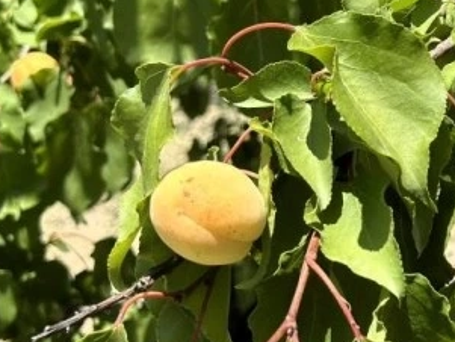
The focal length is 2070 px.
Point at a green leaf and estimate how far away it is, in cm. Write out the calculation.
Pixel: (381, 88)
Edge pixels: (334, 14), (430, 203)
Span in pixels = sqrt((430 - 334)^2 + (203 - 14)^2) = 212 px
Physical span ≈ 8.2 cm
Depth = focal length * physical span / span in pixels = 2070 * 8.2 / 212 = 80.1 cm
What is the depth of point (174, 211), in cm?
79.6
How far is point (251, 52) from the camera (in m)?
1.27
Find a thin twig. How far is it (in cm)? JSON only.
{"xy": [111, 300], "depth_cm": 78.7}
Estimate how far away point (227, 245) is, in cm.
79.5
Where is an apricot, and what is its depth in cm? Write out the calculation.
Pixel: (207, 212)
Edge pixels: (151, 197), (263, 227)
Span in pixels = sqrt((263 - 151)^2 + (227 - 197)^2) = 116 px
Physical span ≈ 4.5 cm
Depth = focal length * physical span / span in pixels = 2070 * 4.5 / 116 = 80.3 cm
